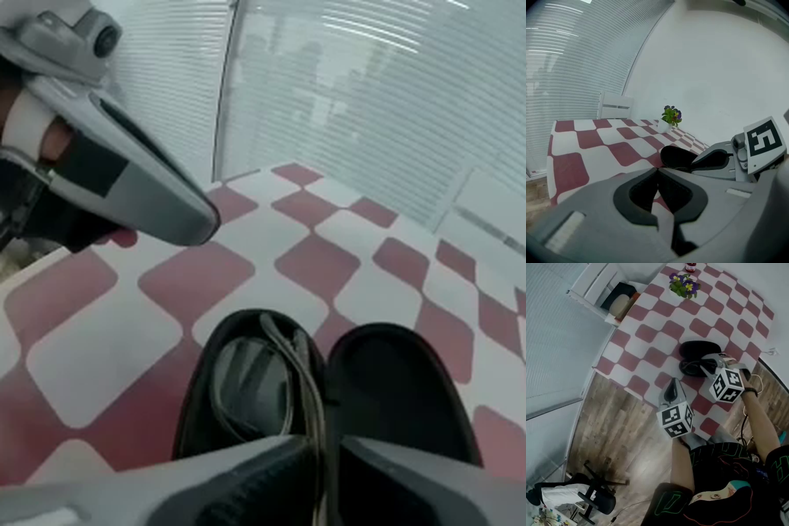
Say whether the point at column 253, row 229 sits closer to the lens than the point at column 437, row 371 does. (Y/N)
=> N.
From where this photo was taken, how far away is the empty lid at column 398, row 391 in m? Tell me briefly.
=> Around 0.131m.
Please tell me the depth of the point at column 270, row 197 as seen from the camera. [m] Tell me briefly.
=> Around 0.337m.
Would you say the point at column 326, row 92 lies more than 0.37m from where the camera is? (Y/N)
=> Y.
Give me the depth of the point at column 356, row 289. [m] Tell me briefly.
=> It's about 0.227m away.
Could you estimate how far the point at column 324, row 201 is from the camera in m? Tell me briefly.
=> 0.357m or so.
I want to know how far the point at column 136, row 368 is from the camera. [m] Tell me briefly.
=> About 0.149m from the camera.
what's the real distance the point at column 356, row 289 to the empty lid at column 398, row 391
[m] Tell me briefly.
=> ~0.110m
